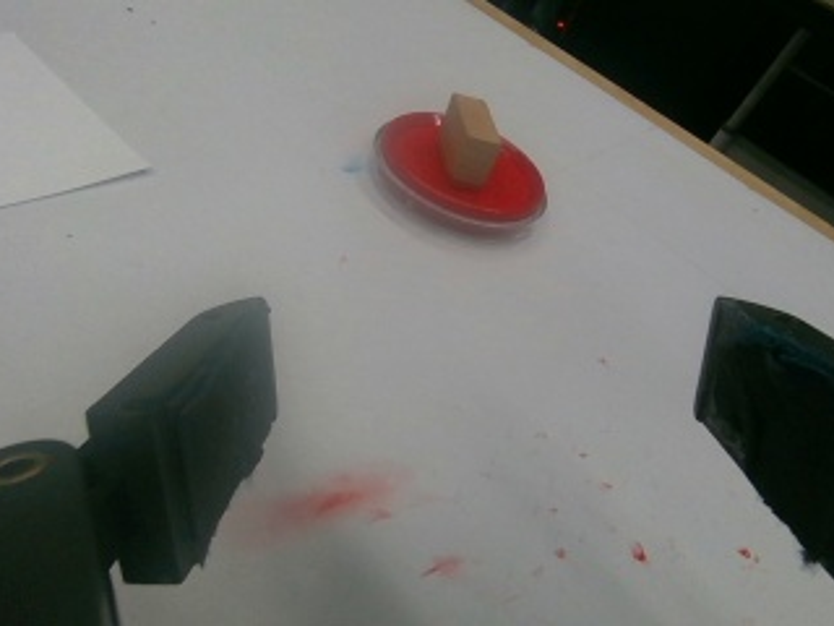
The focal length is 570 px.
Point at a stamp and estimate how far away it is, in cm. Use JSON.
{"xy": [470, 134], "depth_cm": 21.8}
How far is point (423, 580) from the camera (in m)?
0.133
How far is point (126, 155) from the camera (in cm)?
19.9
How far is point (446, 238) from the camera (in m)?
0.231
